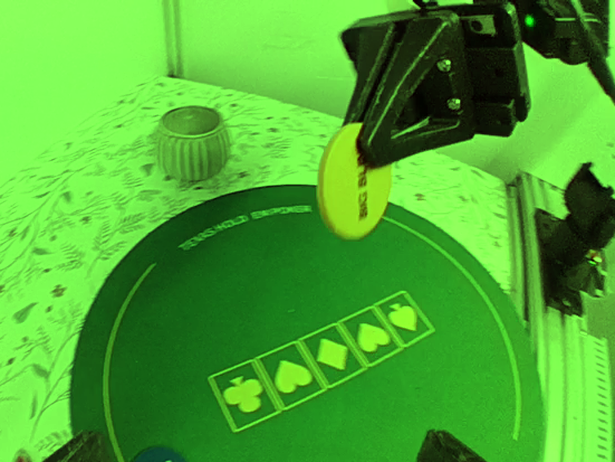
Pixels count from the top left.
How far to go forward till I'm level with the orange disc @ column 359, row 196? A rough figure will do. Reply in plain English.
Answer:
It's 8 cm.
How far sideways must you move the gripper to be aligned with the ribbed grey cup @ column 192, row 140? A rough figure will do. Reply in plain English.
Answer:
Roughly 8 cm left.
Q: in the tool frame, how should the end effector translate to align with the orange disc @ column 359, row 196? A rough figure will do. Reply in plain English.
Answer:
4 cm right and 5 cm up, then it's aligned.
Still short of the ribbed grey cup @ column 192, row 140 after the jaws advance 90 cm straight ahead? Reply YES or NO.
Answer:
NO.
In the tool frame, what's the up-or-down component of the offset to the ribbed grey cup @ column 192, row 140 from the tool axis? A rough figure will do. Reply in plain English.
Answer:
A correction of 3 cm up.
